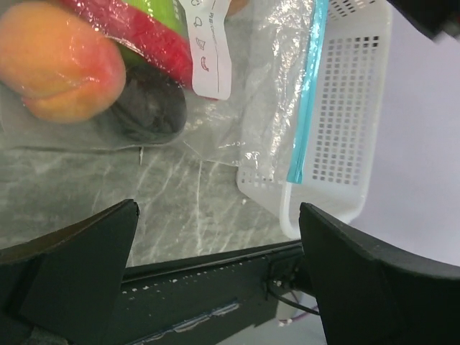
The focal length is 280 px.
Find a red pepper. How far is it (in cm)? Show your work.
Position in the image: (120, 21)
Edges: (124, 45), (144, 13)
Size in the image = √((144 - 124)² + (45 - 13)²) = 38 px
Actual size ≈ 2.4 cm
Distance from the camera = focal length × actual size / size in the image = 280 × 2.4 / 38 = 17.7 cm
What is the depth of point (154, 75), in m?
0.193
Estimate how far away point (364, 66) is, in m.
0.466
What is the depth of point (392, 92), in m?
0.714
